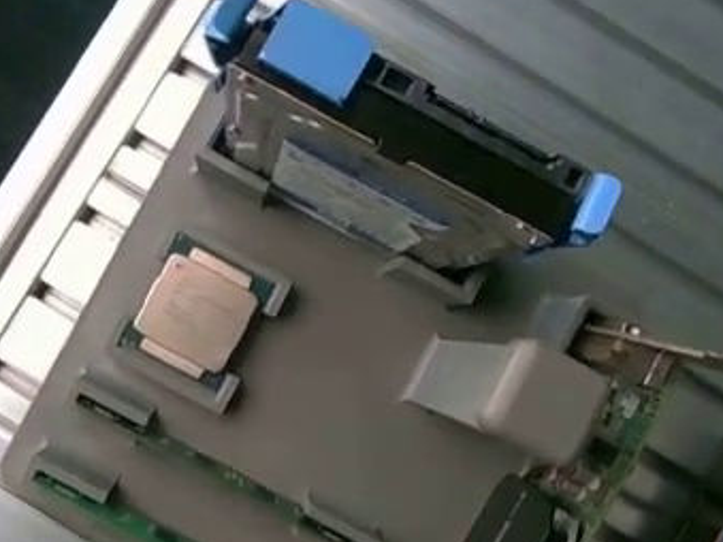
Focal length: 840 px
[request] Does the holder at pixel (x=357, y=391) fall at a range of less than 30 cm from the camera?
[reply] no
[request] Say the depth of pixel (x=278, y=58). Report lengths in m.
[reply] 0.221
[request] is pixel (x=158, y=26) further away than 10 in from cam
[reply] yes
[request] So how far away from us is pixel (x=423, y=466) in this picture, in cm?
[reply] 37.4
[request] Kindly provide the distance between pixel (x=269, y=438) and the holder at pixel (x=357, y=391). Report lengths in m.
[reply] 0.044
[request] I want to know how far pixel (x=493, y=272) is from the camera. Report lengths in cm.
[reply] 38.6
